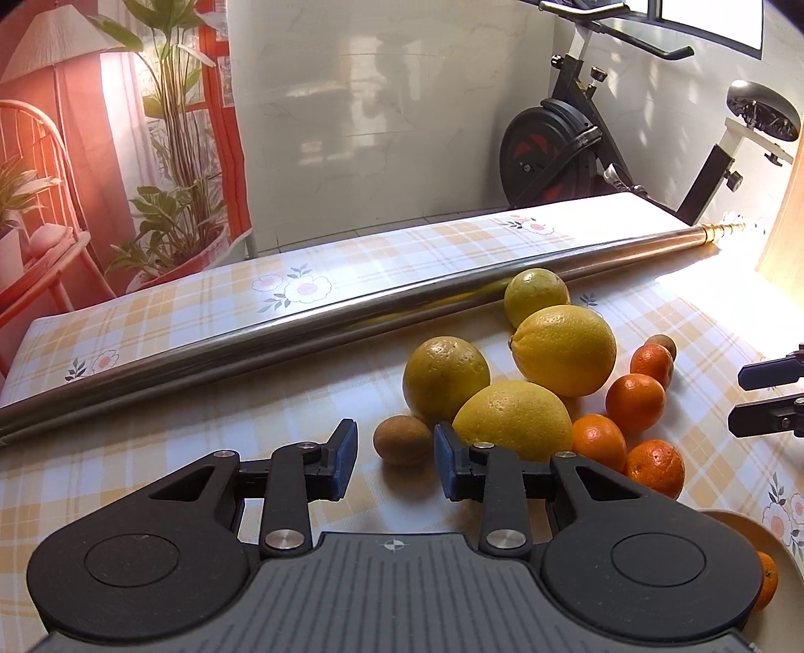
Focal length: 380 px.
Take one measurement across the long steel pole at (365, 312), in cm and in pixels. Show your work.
Actual size: about 2.6 cm
Endpoints: (361, 296), (372, 335)
Size in the image = sqrt((372 - 361)^2 + (335 - 296)^2) = 41 px
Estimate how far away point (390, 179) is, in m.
1.334
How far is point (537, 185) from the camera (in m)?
1.177
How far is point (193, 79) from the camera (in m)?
0.621
